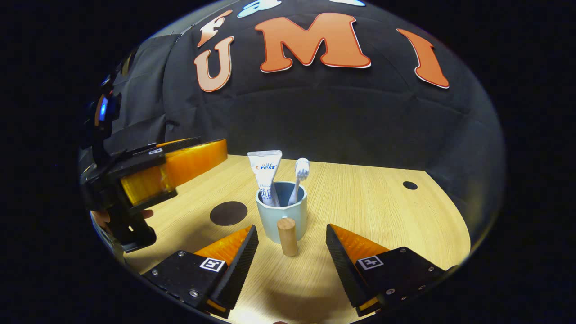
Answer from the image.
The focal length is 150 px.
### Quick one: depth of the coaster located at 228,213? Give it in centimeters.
About 29.8 cm.

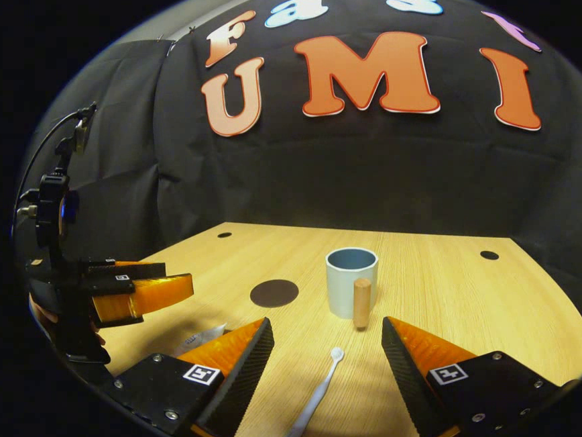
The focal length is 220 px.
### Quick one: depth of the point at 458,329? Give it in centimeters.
About 19.4 cm.

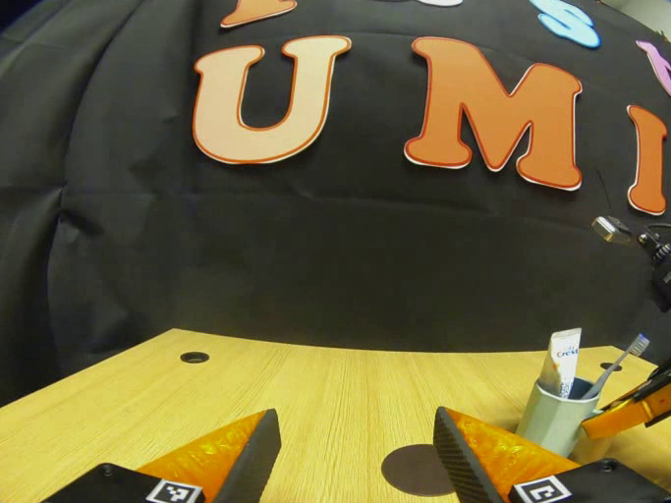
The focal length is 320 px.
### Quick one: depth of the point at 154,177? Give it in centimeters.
About 55.6 cm.

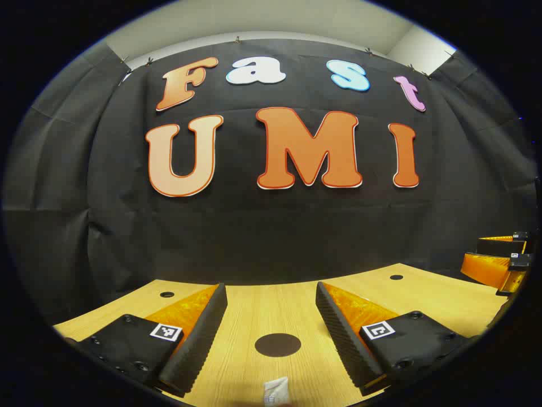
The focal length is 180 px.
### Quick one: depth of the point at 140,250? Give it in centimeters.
About 56.8 cm.

